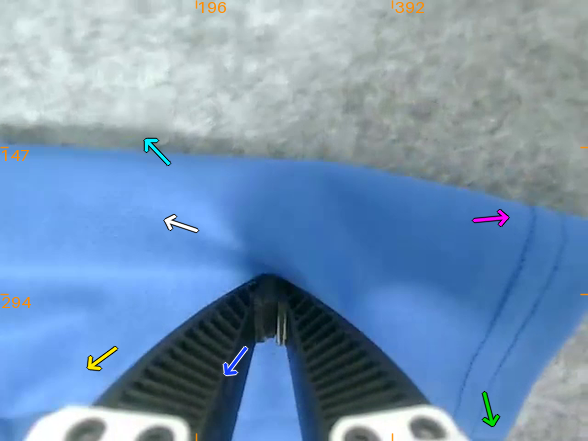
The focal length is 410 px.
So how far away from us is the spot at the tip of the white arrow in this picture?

about 0.117 meters

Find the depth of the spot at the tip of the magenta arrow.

about 0.112 meters

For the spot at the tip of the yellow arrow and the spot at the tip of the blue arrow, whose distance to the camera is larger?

the spot at the tip of the yellow arrow

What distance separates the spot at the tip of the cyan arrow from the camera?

about 0.113 meters

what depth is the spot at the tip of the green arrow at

about 0.136 meters

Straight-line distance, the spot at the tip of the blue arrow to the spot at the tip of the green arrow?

about 0.097 meters

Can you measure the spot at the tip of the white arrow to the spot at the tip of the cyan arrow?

about 0.022 meters

